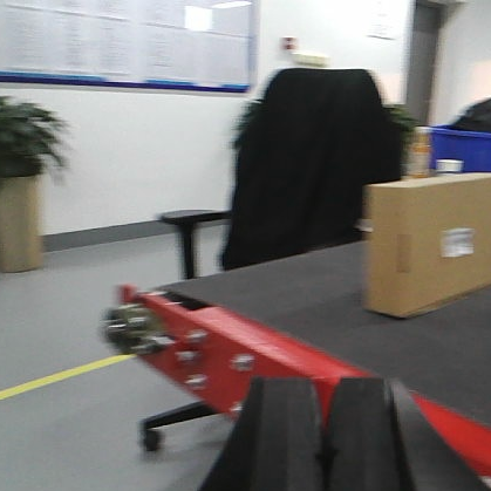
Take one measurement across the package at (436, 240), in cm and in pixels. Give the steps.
Physical size ~ 15.8 cm
Opposite edges: (436, 177), (437, 307)
Apparent size = sqrt((437 - 436)**2 + (307 - 177)**2) = 130 px
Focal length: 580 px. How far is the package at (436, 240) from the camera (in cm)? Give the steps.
Distance = focal length * physical size / apparent size = 580 * 15.8 / 130 = 70.5 cm
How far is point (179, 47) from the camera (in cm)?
370.5
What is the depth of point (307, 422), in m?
0.098
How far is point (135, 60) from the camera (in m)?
3.628
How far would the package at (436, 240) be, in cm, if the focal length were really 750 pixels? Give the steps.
Distance = focal length * physical size / apparent size = 750 * 15.8 / 130 = 91.2 cm
